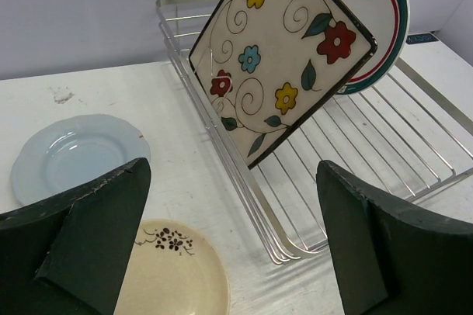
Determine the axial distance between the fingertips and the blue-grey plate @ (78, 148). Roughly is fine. 14 centimeters ahead.
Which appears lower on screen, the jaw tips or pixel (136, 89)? In the picture, the jaw tips appear lower than pixel (136, 89).
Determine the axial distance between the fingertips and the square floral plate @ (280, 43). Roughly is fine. 21 centimeters ahead.
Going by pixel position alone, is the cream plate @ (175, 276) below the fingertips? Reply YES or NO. YES.
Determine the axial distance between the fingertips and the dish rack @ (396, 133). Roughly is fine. 24 centimeters ahead.
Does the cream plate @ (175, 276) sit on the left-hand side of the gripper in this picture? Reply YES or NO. YES
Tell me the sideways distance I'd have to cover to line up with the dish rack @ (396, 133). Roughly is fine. 26 centimeters to the right to line up with the dish rack @ (396, 133).
